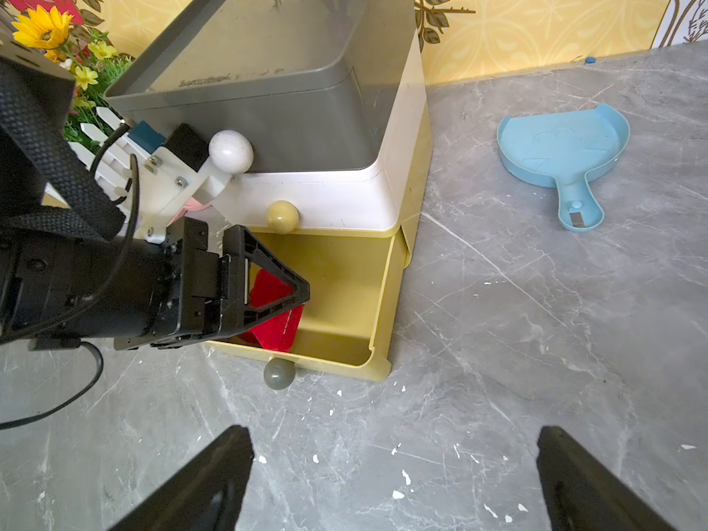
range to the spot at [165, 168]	22 cm.
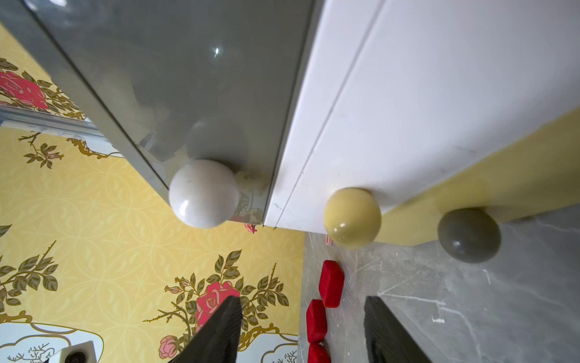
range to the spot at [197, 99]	7 cm.
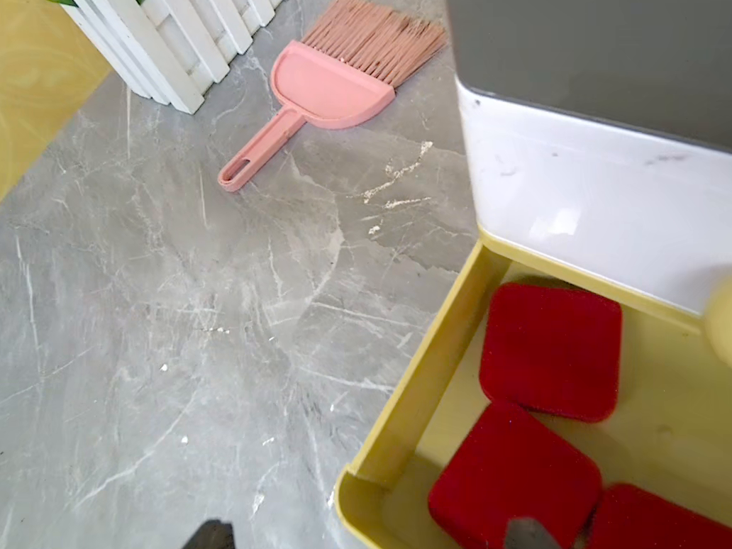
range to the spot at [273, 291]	30 cm.
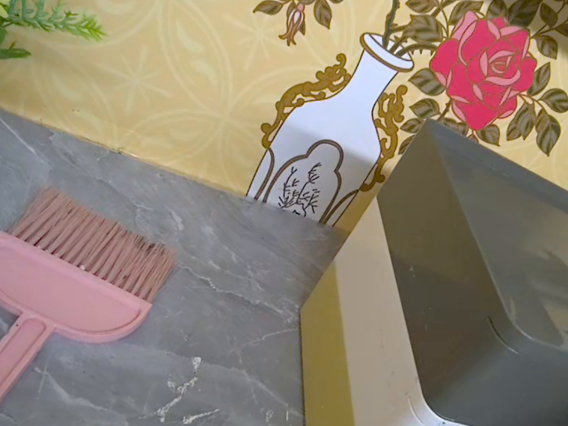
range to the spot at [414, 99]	57 cm.
